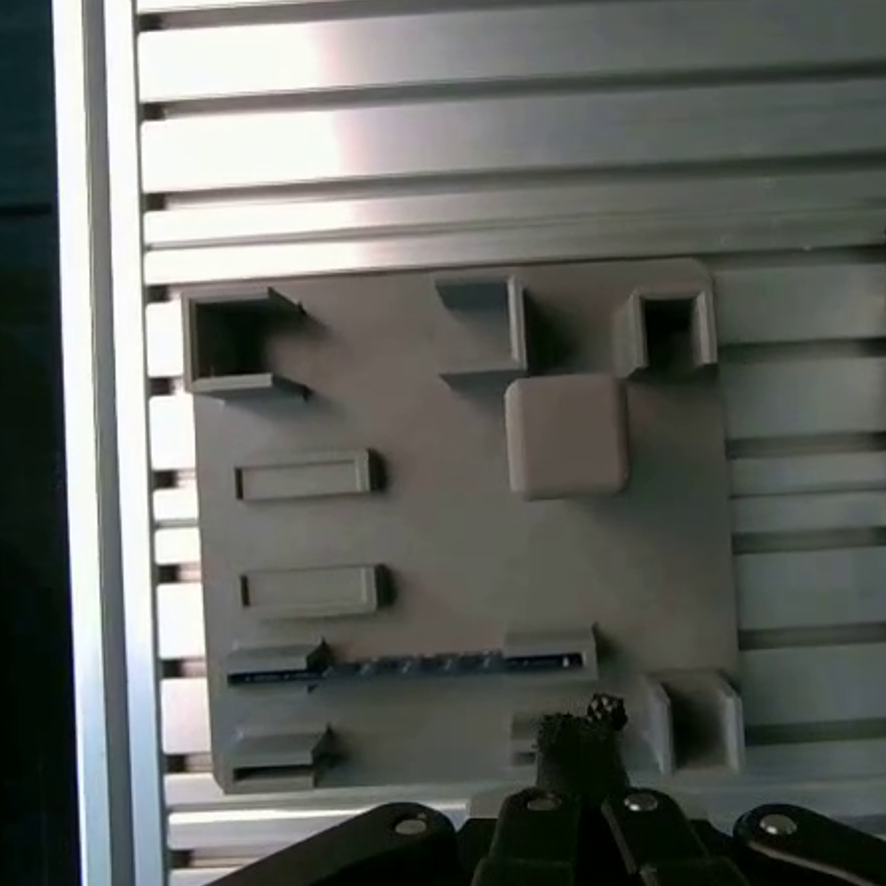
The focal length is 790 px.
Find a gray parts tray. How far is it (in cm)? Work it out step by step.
Pixel: (464, 532)
Edge pixels: (203, 542), (728, 513)
Apparent size = √((728 − 203)² + (542 − 513)²) = 526 px
Physical size ≈ 21.5 cm
Depth = focal length × physical size / apparent size = 790 × 21.5 / 526 = 32.3 cm
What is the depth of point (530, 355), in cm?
30.8
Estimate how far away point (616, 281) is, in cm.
32.5
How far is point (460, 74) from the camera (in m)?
0.335
